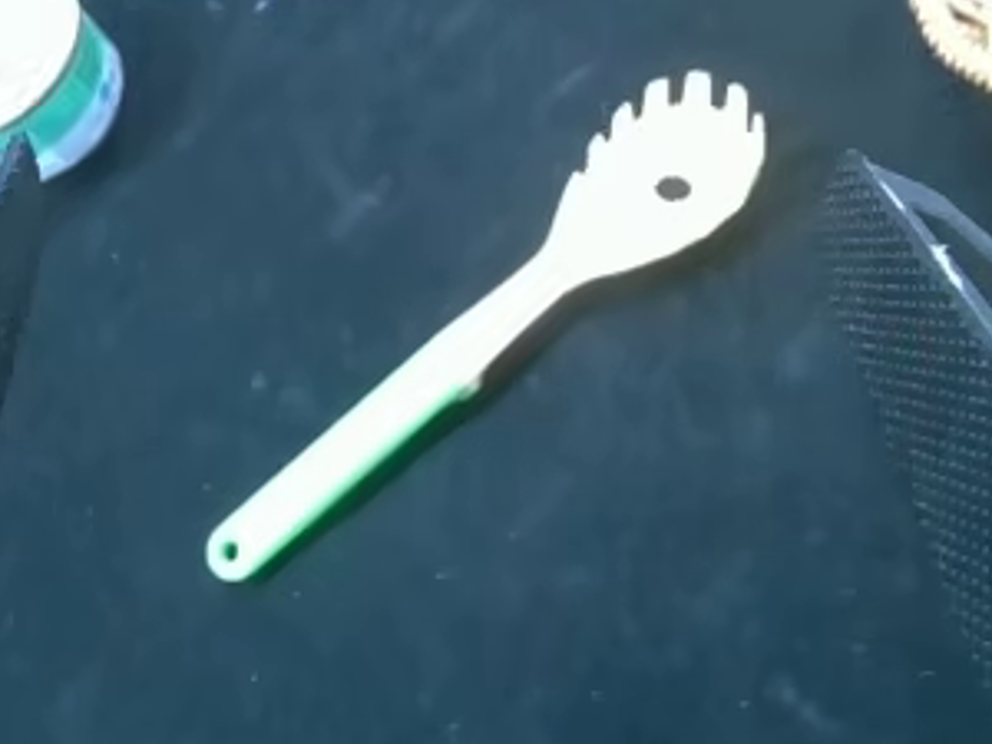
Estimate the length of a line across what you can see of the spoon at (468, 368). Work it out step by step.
Physical size ≈ 16.5 cm
Edges: (287, 550), (745, 92)
Apparent size = √((745 - 287)² + (550 - 92)²) = 648 px
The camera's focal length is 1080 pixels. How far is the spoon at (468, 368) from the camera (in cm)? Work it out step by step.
Depth = focal length × physical size / apparent size = 1080 × 16.5 / 648 = 27.5 cm
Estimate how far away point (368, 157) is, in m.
0.309
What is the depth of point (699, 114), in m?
0.279
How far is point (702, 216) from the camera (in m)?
0.268
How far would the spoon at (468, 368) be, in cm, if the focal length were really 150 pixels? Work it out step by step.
Depth = focal length × physical size / apparent size = 150 × 16.5 / 648 = 3.8 cm
